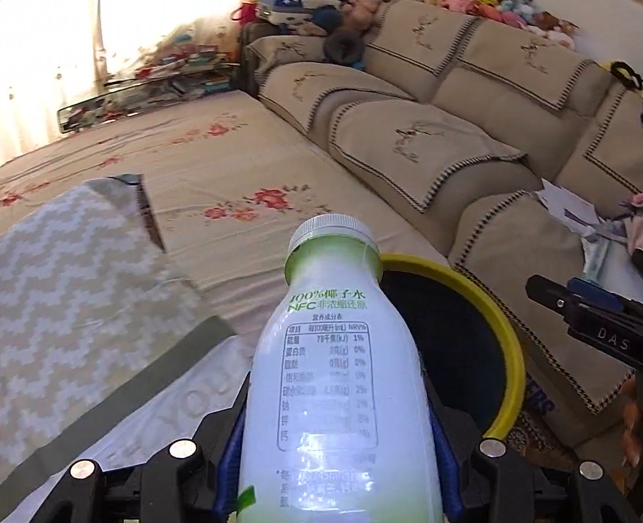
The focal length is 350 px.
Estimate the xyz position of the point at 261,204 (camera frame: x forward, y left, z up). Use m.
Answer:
(1.233, 0.214, 0.204)

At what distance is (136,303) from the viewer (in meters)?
0.250

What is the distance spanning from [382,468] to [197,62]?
2618mm

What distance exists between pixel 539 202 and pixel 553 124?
1.708 feet

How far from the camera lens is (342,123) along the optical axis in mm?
1350

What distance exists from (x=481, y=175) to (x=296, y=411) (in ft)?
3.630

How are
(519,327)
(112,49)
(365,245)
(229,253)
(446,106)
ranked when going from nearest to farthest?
(365,245)
(519,327)
(229,253)
(446,106)
(112,49)

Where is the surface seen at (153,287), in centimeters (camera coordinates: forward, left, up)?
(26.0, 13.6, -1.9)

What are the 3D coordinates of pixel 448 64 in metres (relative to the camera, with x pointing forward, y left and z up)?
(1.480, -0.622, 1.009)

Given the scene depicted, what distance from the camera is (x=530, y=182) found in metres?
1.060

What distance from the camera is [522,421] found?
852 mm

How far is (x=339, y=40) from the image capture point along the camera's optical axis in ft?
5.982

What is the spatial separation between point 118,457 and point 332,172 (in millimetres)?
1372

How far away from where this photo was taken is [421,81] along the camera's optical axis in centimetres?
161.0

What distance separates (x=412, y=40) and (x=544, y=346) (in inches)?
65.91

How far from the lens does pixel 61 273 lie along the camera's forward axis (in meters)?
0.257

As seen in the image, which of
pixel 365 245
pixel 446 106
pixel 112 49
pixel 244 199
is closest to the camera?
pixel 365 245

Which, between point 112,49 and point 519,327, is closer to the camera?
point 519,327

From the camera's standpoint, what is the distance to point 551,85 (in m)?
1.077

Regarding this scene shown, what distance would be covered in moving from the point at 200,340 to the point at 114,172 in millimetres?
1500

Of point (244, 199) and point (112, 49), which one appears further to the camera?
point (112, 49)

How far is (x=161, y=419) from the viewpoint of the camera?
190mm
